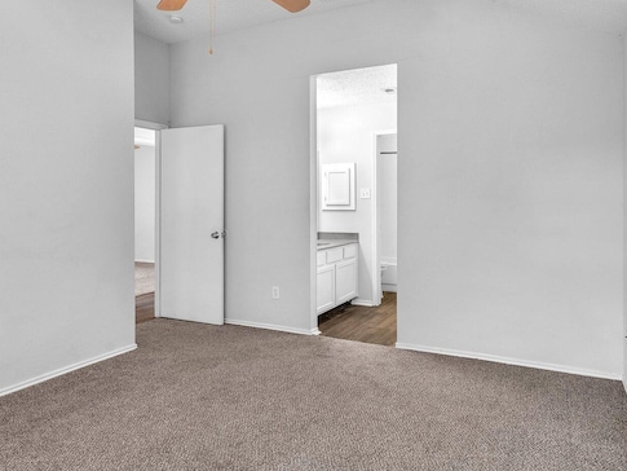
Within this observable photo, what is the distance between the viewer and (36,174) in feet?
10.1

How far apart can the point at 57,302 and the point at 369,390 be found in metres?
2.14

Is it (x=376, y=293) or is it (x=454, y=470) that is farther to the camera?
(x=376, y=293)

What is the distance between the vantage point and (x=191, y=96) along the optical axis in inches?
183

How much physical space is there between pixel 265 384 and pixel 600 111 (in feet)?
9.13

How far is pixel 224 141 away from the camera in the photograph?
4465 mm

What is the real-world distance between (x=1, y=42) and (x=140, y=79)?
1648mm

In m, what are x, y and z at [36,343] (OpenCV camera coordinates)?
(-1.78, 0.69, 3.12)

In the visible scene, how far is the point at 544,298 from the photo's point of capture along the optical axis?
3.26 metres

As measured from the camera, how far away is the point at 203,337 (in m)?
4.11

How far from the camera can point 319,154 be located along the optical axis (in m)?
6.10

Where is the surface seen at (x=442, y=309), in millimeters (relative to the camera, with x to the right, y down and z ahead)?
(978, 559, 3592)

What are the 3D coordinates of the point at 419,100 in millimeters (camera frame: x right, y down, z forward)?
(813, -1036, 3602)

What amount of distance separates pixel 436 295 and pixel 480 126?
1.29 meters

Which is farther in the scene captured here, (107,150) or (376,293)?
(376,293)

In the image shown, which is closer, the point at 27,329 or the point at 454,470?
the point at 454,470

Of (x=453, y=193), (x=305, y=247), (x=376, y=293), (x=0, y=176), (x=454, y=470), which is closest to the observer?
(x=454, y=470)

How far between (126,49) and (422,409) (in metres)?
3.34

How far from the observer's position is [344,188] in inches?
230

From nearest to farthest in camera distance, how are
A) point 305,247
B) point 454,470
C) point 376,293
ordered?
1. point 454,470
2. point 305,247
3. point 376,293

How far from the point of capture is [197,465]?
2.09 m

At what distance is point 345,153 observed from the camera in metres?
5.93

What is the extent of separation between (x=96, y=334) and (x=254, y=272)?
141cm
